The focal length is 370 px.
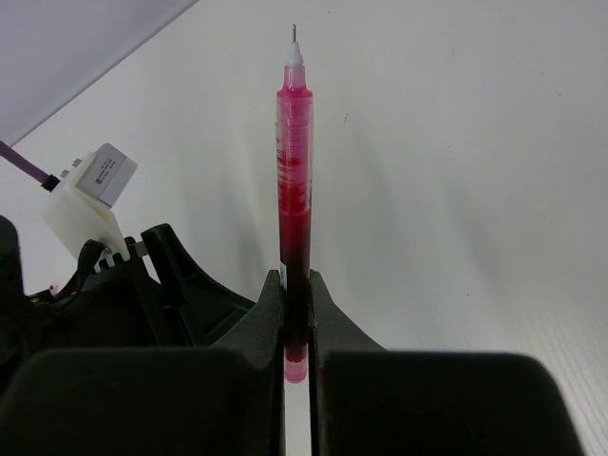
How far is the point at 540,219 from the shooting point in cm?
25.8

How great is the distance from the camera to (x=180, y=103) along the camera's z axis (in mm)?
464

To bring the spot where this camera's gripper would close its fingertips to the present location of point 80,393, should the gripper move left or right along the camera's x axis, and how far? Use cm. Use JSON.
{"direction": "left", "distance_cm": 1.8}

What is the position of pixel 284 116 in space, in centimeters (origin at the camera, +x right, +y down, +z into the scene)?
(-0.4, -2.8, 9.1)

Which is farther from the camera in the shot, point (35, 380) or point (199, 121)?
point (199, 121)

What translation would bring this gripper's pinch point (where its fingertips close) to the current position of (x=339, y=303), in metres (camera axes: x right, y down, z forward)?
(0.033, 0.041, 0.160)

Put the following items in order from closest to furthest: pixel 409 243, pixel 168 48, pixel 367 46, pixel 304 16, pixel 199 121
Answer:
pixel 409 243, pixel 367 46, pixel 304 16, pixel 199 121, pixel 168 48

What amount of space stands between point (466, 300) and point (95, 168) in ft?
0.870

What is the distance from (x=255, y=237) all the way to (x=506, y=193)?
222mm

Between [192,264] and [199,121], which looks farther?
[199,121]

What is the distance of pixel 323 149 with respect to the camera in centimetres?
35.3

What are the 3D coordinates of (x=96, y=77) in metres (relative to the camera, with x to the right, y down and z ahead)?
(-0.322, -0.237, 0.574)

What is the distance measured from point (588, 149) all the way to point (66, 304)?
1.128 feet

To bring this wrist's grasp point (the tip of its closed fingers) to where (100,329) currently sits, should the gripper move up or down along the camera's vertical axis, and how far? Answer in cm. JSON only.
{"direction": "down", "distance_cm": 3.5}

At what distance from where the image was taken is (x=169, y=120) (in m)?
0.467

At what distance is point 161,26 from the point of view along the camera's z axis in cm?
52.3

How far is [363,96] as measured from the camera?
1.133 ft

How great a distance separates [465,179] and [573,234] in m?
0.080

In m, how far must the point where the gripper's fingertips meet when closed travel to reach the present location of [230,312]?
0.135

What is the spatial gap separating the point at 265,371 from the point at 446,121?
0.308 m

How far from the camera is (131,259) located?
222 mm

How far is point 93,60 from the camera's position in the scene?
1.834ft

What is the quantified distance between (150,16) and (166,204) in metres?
0.289

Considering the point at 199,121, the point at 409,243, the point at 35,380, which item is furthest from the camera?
the point at 199,121

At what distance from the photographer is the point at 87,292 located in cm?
21.4

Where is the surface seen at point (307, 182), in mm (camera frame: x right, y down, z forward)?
(1, -12, 101)

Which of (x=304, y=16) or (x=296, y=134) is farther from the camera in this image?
(x=304, y=16)
